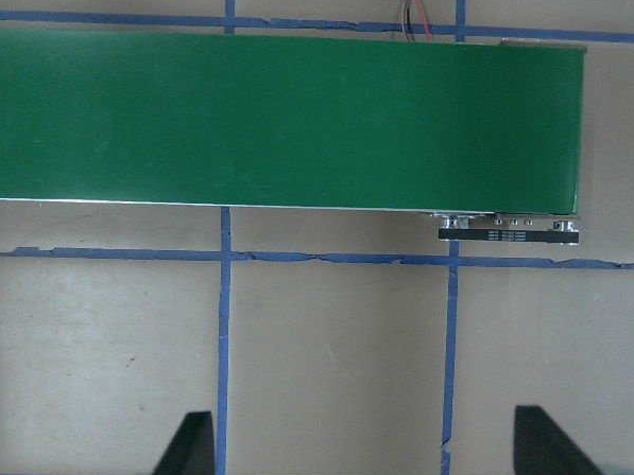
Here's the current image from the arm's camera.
### What depth does the camera see the surface at column 44, row 387 at (centimetres)? Tell me briefly.
Depth: 51.7 cm.

### Along the viewing direction, how far away is the surface at column 138, row 377 (centimetres)? Tell me briefly.
About 51.8 cm.

### Camera distance of the surface at column 226, row 217 (centimetres)? Answer in a sentence.
The surface at column 226, row 217 sits about 51.3 cm away.

### From where this photo was taken, how far away is the surface at column 251, row 81 (centimetres)? Tell me briefly.
About 43.6 cm from the camera.

### Camera distance of the surface at column 148, row 197 (centimetres)? Tell me briefly.
Approximately 43.5 cm.

### What is the distance between the camera and the surface at column 544, row 130 (centimetres)? Tell me briefly.
Maybe 44.0 cm.

### What distance separates the surface at column 54, row 148 from the camera (centimetres)? Tell me briefly.
Roughly 43.4 cm.

